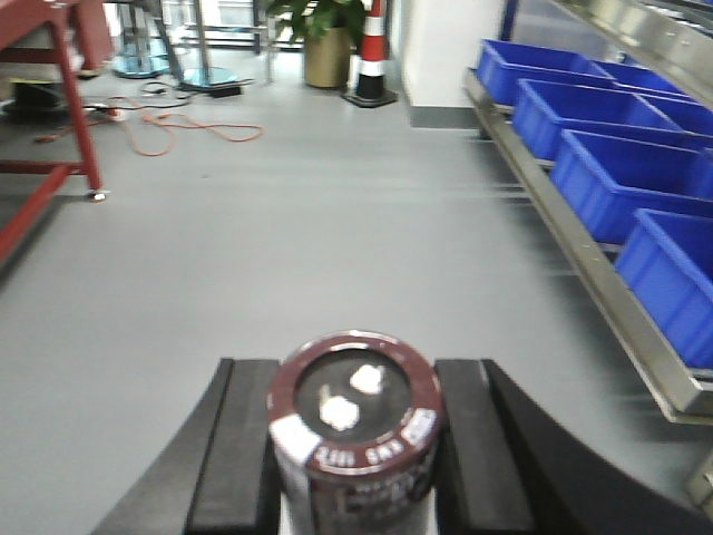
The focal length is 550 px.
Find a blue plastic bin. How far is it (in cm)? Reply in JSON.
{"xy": [602, 184], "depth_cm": 143.2}
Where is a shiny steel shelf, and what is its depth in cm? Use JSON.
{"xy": [642, 340], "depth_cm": 124.8}
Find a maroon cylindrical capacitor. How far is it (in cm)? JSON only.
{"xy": [354, 419], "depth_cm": 10.2}
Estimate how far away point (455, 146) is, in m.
2.577
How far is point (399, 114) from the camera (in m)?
2.844
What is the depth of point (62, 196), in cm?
214.2
